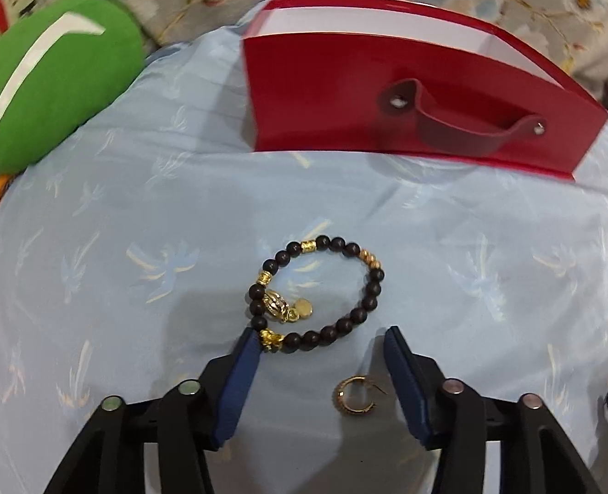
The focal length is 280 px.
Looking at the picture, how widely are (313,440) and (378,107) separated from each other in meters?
0.19

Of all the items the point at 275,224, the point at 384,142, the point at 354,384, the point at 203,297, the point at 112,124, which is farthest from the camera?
the point at 112,124

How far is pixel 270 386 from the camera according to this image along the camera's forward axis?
11.2 cm

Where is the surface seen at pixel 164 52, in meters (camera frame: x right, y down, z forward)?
(-0.256, -0.353, 0.376)

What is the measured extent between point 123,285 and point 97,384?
0.200ft

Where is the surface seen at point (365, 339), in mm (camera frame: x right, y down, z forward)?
(28, 42, 122)

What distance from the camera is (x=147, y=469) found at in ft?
0.28

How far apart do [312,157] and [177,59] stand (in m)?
0.33

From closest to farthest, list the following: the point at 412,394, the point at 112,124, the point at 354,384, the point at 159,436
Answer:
1. the point at 159,436
2. the point at 412,394
3. the point at 354,384
4. the point at 112,124

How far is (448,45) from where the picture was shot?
293 mm

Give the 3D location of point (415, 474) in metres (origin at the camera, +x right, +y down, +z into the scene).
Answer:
(0.046, 0.097, 0.084)

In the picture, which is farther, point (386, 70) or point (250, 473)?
point (386, 70)

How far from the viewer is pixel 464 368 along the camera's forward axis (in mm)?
109

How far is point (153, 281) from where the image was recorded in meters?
0.14

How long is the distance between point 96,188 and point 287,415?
0.24m

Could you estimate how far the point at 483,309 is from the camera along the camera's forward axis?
125 mm

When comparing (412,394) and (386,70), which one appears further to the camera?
(386,70)

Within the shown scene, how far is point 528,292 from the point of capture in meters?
0.13

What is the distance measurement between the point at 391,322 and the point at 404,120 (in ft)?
0.44

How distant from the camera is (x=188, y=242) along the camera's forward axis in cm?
15.8

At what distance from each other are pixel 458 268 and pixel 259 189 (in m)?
0.13

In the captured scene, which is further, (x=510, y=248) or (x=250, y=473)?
(x=510, y=248)

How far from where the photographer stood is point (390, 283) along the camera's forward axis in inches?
5.42
